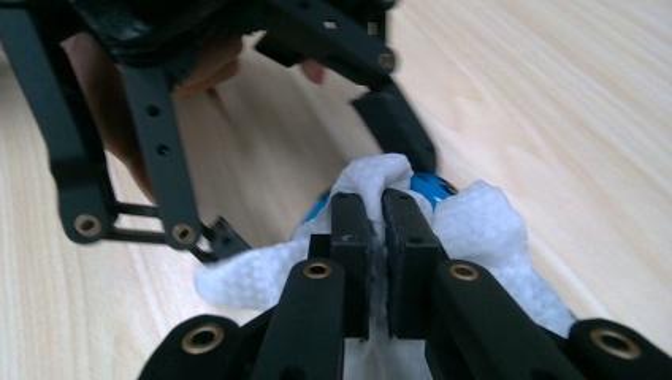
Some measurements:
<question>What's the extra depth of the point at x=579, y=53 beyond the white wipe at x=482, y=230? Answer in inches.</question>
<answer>4.0 in</answer>
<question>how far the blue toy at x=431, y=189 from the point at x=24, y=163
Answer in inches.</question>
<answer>7.5 in</answer>
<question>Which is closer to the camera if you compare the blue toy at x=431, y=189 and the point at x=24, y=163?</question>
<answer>the blue toy at x=431, y=189</answer>
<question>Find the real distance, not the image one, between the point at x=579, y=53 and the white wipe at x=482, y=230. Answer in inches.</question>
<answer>6.5 in</answer>
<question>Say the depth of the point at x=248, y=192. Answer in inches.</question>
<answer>6.0 in</answer>
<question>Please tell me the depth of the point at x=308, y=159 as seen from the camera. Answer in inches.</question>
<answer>6.3 in</answer>
